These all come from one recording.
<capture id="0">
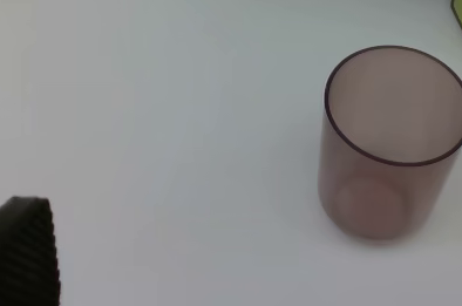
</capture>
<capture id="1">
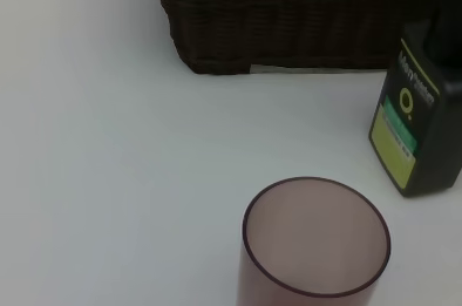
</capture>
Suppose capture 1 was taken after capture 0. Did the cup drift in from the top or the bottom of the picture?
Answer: The top
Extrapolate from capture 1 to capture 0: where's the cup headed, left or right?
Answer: Right
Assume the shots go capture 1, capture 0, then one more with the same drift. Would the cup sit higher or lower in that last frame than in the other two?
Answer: Higher
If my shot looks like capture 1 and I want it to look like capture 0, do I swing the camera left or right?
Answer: Left
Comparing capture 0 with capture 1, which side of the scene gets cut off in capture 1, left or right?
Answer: Left
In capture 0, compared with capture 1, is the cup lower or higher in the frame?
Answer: Higher
